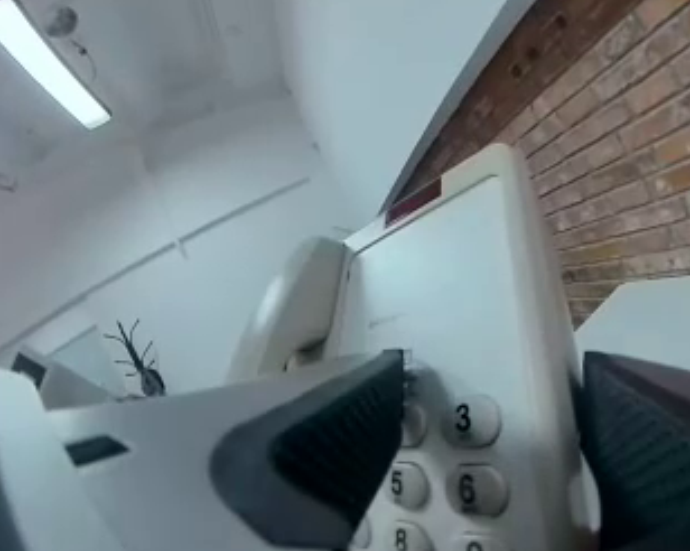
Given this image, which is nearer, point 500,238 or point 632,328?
point 500,238

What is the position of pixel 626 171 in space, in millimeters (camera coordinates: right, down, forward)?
(571, -199, 512)

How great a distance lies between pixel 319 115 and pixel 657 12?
7.519 ft

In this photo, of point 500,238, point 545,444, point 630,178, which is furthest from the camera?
point 630,178

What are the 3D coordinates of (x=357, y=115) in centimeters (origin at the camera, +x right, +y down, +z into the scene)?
(2.2, -75.8, 155.5)

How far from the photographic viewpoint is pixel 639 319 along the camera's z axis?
1.757ft

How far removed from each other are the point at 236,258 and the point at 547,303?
3193mm

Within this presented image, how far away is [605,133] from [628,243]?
0.286 metres

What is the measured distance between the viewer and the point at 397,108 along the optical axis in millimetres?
1108

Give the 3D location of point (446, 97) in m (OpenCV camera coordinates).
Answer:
(0.249, -0.478, 0.804)

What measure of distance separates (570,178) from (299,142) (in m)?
2.868

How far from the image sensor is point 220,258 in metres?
3.123

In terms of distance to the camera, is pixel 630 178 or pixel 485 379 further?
pixel 630 178

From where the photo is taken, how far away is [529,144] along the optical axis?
76.2 centimetres

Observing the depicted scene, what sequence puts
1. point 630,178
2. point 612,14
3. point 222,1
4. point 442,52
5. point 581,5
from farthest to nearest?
point 222,1
point 442,52
point 630,178
point 581,5
point 612,14

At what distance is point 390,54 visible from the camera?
949 mm

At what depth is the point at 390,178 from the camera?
5.164 ft

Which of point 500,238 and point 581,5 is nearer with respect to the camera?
point 500,238

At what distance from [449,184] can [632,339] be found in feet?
2.198

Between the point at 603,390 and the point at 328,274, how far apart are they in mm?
117

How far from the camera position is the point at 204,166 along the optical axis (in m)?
3.175

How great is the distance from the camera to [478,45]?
57.2 centimetres

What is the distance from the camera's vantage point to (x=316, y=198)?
10.271ft
